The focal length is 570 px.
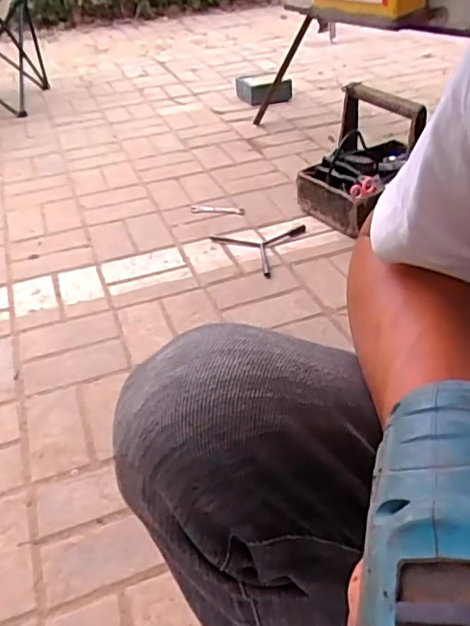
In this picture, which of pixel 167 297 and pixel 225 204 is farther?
pixel 225 204

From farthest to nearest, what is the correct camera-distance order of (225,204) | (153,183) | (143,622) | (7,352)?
1. (153,183)
2. (225,204)
3. (7,352)
4. (143,622)

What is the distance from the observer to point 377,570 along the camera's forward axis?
0.141 meters

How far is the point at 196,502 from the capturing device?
0.306 meters

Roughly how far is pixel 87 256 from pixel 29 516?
28.89 inches

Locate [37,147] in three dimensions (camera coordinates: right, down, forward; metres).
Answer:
(-0.731, -0.610, 2.132)

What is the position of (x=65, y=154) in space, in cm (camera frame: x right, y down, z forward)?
(-58.8, -55.2, 200.8)

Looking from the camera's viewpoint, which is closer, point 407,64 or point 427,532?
point 427,532

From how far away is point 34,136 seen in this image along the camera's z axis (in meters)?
2.231

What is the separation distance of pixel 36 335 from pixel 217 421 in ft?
3.105

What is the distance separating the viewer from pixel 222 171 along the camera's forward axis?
5.950ft

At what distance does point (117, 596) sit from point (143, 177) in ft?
4.476

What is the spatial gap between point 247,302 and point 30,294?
0.482m

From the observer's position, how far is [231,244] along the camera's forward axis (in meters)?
1.395

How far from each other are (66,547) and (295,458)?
0.585 m

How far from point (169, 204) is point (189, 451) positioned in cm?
138.3

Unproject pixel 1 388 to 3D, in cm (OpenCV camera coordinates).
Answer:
(-41.5, 13.4, 102.3)

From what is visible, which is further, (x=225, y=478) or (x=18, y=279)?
(x=18, y=279)

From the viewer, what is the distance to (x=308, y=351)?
34.3 cm

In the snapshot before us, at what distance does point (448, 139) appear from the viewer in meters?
0.281

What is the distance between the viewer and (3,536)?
0.781 meters

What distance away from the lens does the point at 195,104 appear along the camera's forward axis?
2.524 meters

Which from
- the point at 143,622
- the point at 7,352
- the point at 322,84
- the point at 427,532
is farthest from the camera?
the point at 322,84
